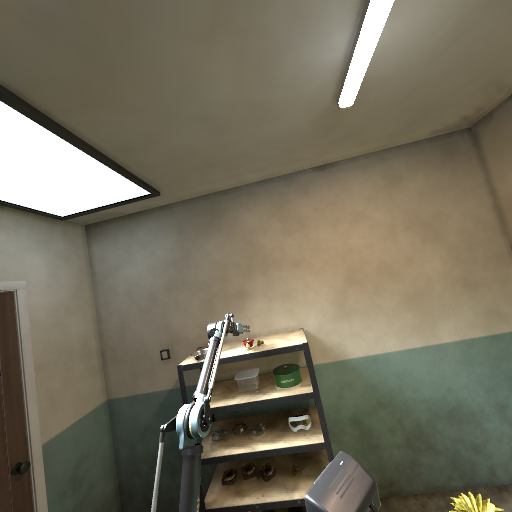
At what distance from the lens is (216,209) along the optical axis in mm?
2057

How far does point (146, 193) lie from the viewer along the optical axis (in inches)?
71.04

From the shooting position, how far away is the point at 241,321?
6.385ft

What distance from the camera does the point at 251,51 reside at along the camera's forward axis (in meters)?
0.880

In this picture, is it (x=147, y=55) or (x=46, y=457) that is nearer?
(x=147, y=55)

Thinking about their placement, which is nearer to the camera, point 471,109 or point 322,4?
point 322,4

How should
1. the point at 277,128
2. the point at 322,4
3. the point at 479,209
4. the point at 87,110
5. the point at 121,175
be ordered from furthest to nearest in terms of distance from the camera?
the point at 479,209
the point at 121,175
the point at 277,128
the point at 87,110
the point at 322,4

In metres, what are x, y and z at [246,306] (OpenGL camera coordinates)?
(-0.080, -0.426, -1.952)

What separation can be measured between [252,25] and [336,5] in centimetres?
29.1

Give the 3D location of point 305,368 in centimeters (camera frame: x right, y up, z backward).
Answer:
(39.1, -89.0, -183.0)

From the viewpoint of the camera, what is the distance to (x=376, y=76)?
3.710ft

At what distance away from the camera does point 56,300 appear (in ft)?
5.838

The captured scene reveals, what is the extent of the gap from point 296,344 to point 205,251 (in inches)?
42.48

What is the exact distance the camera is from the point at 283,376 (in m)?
1.582

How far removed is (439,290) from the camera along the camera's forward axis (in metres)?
1.782

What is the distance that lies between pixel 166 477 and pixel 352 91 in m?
2.989

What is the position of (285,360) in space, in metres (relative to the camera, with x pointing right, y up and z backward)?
(0.239, -0.847, -1.876)

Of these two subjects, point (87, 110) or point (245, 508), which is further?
point (245, 508)

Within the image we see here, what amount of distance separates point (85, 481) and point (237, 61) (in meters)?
2.805

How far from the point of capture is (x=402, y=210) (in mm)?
1865

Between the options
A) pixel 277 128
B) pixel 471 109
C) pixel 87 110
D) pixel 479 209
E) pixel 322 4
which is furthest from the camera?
pixel 479 209

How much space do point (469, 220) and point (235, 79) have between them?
198.5cm

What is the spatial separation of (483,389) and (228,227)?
228.9 cm
